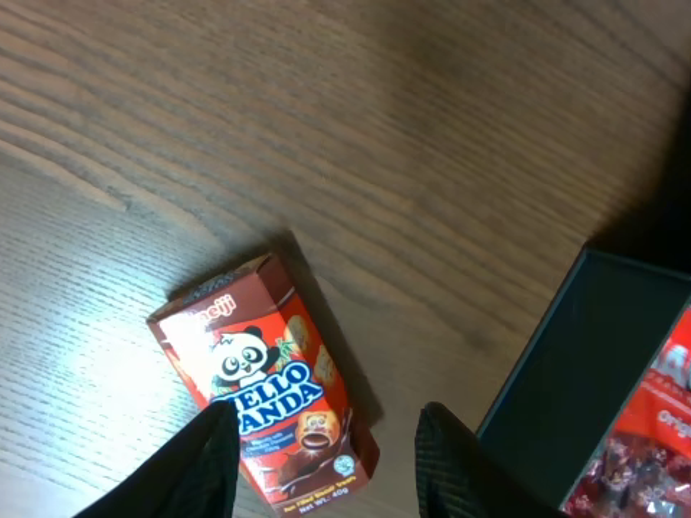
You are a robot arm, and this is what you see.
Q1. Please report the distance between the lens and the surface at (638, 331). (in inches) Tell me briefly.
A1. The surface at (638, 331) sits 9.6 inches from the camera.

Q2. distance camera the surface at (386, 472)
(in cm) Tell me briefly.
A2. The camera sees the surface at (386, 472) at a depth of 31.5 centimeters.

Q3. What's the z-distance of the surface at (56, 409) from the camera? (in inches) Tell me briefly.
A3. From the lens, the surface at (56, 409) is about 10.7 inches away.

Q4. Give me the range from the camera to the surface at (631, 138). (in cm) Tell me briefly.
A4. The surface at (631, 138) lies at roughly 29.2 centimeters from the camera.

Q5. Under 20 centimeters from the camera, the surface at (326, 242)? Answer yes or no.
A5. no

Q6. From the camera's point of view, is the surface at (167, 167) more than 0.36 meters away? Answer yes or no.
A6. no

